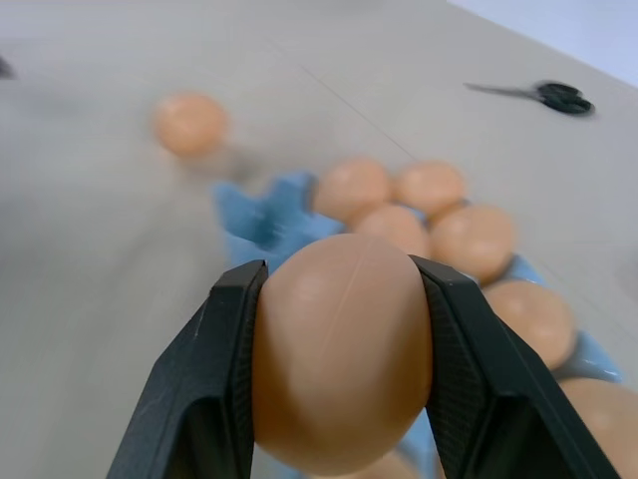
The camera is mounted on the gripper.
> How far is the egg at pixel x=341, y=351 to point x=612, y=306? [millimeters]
218 millimeters
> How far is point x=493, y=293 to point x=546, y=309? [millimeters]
20 millimeters
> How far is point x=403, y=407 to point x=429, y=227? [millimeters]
140 millimeters
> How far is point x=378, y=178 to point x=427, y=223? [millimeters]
34 millimeters
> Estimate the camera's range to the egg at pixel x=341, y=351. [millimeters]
69 millimeters
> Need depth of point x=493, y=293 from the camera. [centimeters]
16.0 centimeters
